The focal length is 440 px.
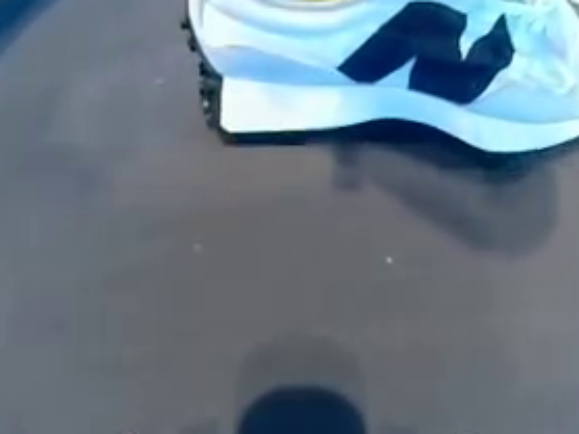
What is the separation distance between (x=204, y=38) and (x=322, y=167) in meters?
0.103

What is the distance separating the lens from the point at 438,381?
0.701 ft

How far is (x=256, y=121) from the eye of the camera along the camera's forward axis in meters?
0.254

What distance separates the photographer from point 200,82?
29.1cm

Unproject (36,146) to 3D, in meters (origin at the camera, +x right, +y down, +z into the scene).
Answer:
(-0.185, -0.059, 0.282)

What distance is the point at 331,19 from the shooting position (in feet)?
0.646

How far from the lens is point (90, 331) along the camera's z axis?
231 millimetres

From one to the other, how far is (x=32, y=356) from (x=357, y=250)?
208mm

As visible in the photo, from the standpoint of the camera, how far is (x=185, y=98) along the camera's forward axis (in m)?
0.287

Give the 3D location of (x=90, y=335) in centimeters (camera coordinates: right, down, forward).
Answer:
(-11.7, 6.5, 23.0)

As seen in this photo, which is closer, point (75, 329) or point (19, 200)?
point (75, 329)

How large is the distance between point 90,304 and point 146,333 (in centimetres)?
4.1

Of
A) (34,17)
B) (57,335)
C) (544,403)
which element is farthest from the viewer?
(34,17)

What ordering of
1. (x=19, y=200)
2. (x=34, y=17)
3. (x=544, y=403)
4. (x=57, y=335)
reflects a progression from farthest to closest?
(x=34, y=17) > (x=19, y=200) > (x=57, y=335) > (x=544, y=403)

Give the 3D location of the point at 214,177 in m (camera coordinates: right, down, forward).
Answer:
(-0.045, -0.025, 0.263)

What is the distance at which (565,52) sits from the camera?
0.679 ft

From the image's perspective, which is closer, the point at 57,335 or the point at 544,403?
the point at 544,403

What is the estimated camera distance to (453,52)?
201 mm

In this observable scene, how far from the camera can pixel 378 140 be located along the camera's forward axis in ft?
0.883

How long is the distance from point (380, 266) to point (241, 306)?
0.263ft

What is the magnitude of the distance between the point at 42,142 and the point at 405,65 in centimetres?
25.0

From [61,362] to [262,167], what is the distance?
16.9cm

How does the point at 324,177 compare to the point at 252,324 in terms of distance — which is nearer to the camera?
the point at 252,324
